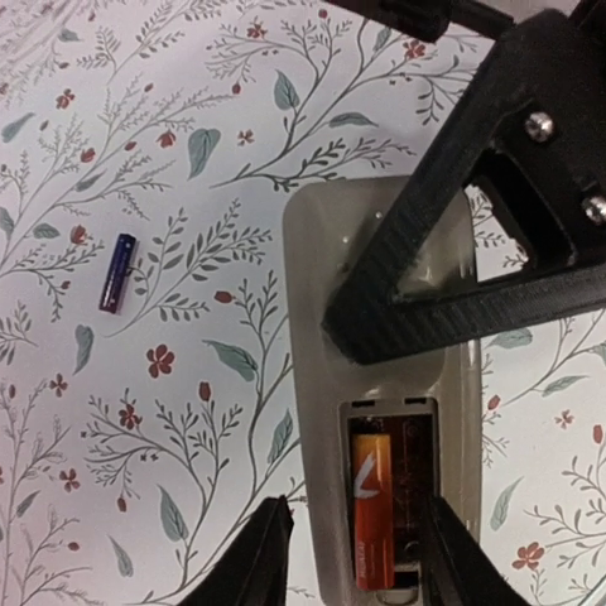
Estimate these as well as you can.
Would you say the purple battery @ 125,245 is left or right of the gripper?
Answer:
For the purple battery @ 125,245, it's left.
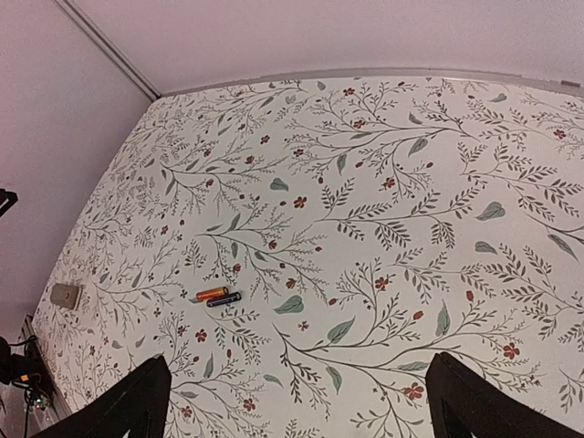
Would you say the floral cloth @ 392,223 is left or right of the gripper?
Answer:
For the floral cloth @ 392,223, it's right.
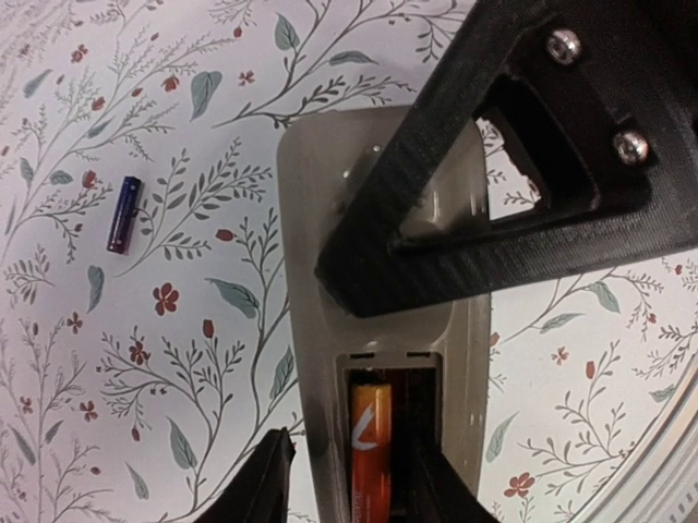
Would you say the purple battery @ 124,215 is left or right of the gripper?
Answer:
For the purple battery @ 124,215, it's left.
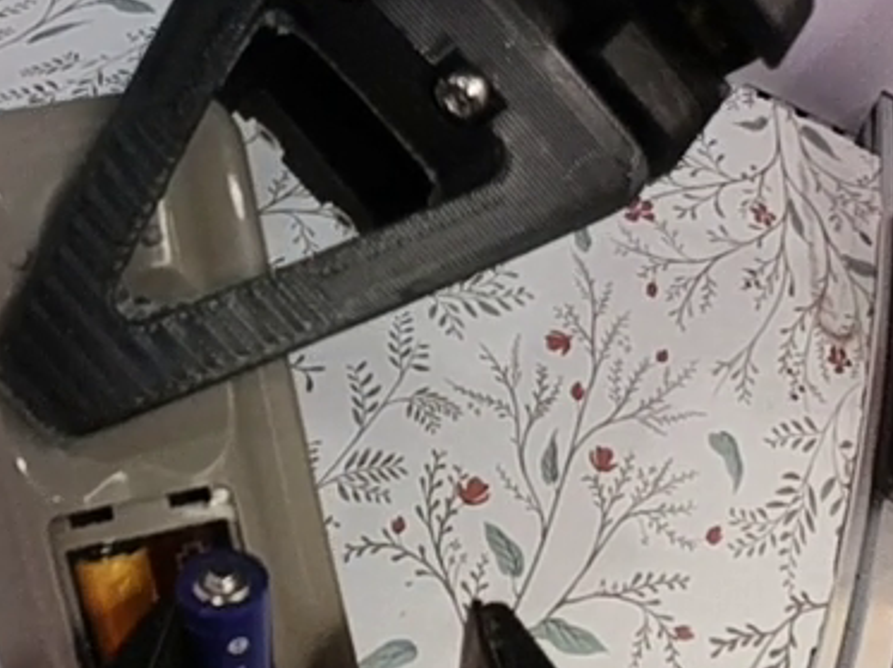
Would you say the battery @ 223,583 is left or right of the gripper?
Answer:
For the battery @ 223,583, it's left.
